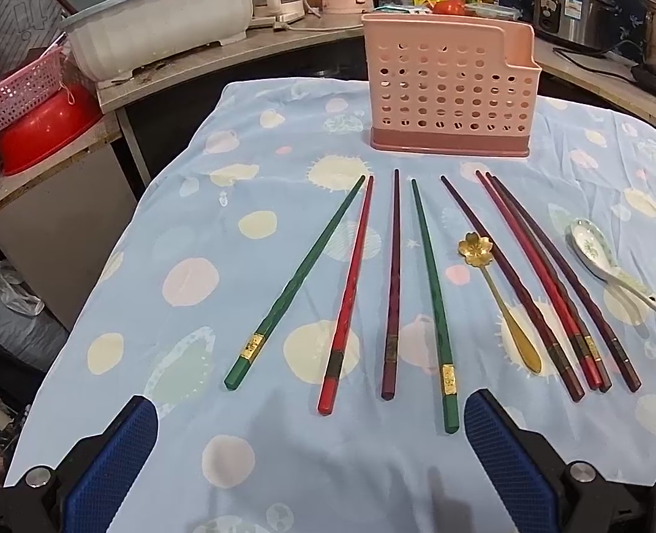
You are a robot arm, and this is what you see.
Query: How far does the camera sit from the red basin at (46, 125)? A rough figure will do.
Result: 0.59m
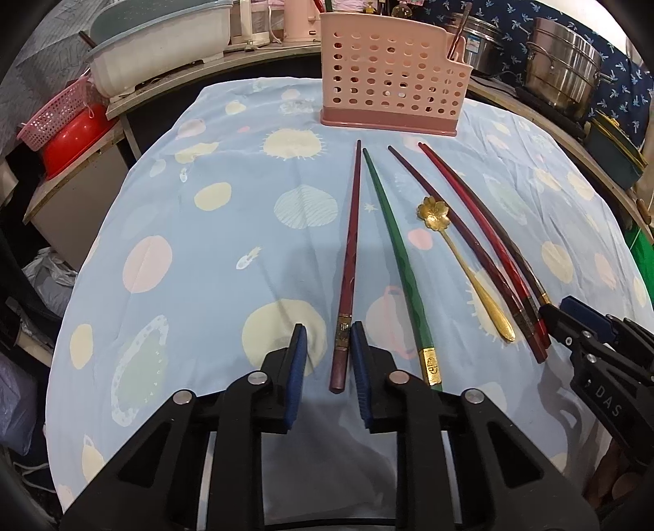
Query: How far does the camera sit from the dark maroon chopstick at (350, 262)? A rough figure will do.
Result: 0.16m
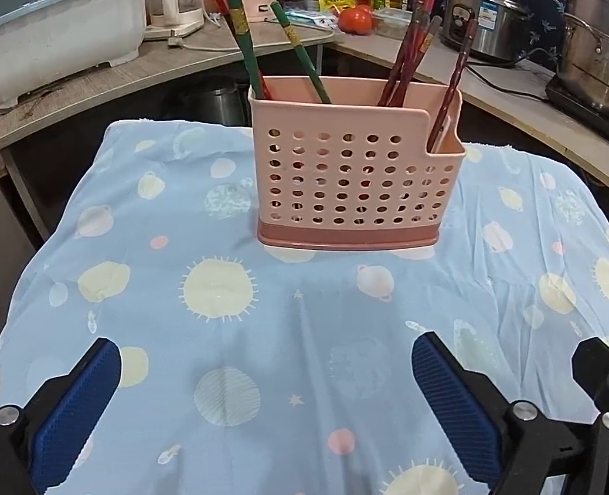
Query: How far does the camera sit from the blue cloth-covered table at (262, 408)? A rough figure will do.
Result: 0.24m
